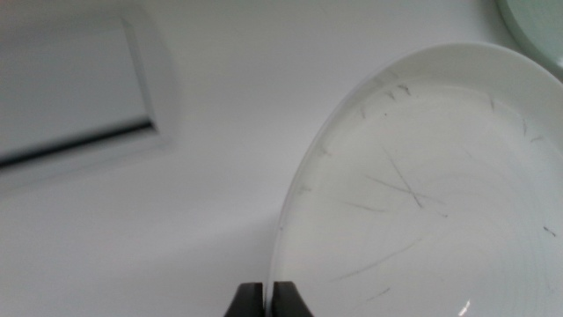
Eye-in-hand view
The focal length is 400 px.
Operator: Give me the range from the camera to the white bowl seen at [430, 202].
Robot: 13.9 cm
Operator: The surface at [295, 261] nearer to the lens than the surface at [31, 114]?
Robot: yes
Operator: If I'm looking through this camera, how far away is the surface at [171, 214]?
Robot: 29.8 cm
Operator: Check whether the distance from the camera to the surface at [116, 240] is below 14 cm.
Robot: no
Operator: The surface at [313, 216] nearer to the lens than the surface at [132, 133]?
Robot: yes
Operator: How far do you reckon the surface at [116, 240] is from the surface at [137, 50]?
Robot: 14.9 cm
